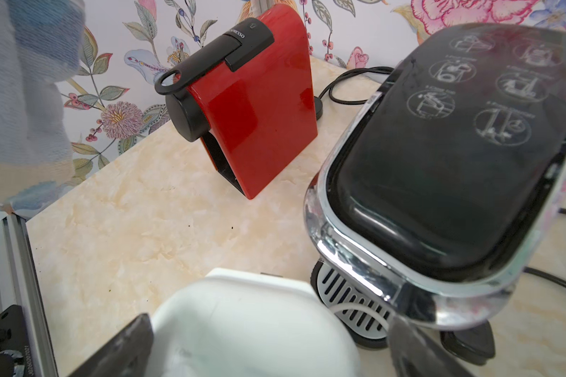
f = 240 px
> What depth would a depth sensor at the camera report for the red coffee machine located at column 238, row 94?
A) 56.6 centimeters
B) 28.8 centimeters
B
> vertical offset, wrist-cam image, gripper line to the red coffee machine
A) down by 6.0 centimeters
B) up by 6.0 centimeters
B
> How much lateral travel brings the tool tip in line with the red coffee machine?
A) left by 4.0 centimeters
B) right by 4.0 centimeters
A
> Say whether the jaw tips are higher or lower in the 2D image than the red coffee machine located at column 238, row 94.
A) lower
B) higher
A
